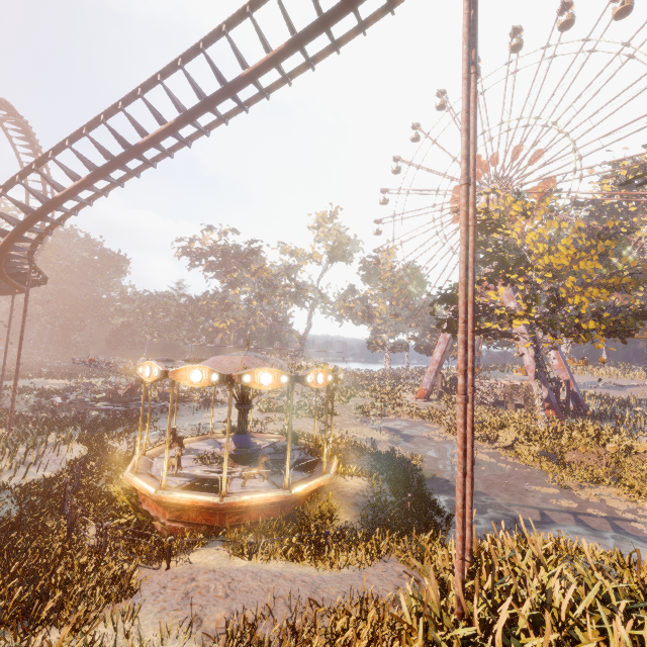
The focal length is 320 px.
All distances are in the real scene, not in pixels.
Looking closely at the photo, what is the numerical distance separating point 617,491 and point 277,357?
50.3 metres

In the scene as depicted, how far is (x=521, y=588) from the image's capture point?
20.3 feet

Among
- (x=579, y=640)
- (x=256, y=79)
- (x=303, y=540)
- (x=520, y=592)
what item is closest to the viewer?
(x=579, y=640)

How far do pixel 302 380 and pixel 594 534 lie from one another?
40.6 feet

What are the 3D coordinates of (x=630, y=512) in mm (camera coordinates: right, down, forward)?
(13256, 8146, 13977)

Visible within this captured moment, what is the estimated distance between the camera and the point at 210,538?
912 cm

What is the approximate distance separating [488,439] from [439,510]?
43.8 feet

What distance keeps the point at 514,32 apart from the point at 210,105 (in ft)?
173

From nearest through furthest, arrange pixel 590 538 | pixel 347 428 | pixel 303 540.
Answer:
pixel 303 540 → pixel 590 538 → pixel 347 428

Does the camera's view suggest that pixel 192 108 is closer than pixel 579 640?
No

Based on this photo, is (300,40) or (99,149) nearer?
(300,40)

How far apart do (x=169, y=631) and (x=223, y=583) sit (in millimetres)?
1785

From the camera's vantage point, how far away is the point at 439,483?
632 inches

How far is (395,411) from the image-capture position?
112ft

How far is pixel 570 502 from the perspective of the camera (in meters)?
14.6

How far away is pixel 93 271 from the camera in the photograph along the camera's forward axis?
2921 inches

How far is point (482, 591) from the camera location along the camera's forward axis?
5.92 metres

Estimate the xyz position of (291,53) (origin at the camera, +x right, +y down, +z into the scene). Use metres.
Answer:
(-0.95, -8.09, 9.67)

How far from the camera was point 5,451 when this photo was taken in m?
14.1

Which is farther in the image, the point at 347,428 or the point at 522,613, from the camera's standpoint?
the point at 347,428

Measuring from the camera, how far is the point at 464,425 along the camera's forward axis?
5.62m

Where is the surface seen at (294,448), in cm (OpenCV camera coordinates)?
(-133, 574, 1488)

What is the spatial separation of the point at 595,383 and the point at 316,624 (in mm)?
69567
